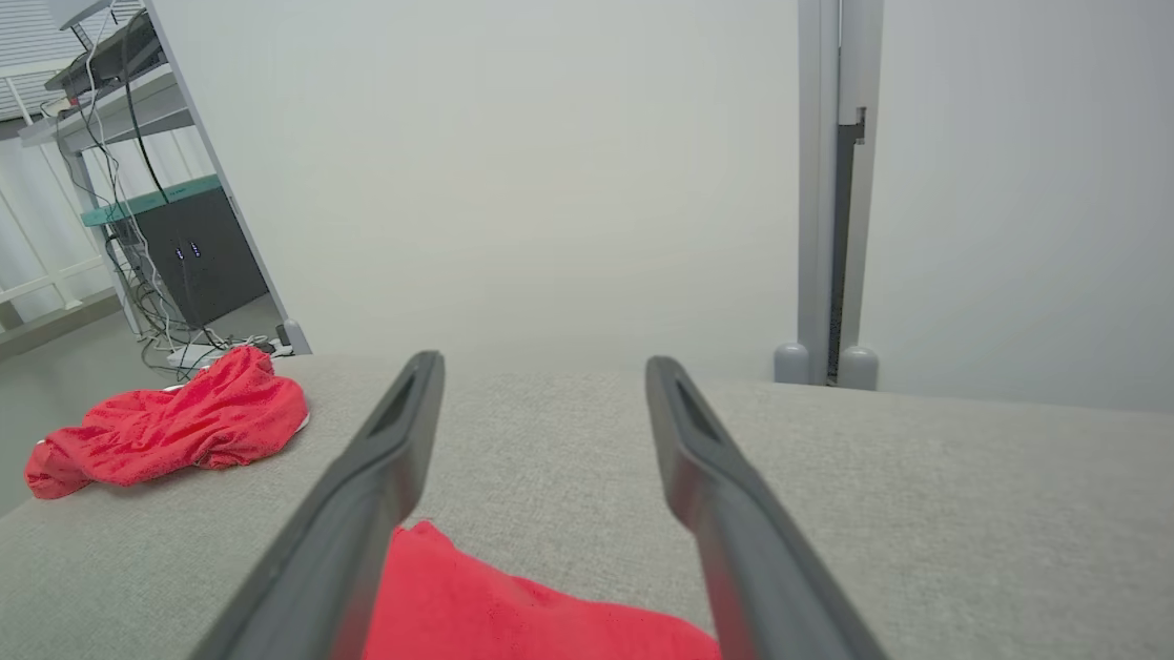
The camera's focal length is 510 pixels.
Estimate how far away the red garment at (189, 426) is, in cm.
40.3
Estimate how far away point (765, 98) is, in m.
0.50
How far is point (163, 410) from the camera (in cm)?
44.9
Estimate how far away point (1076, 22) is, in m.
0.37
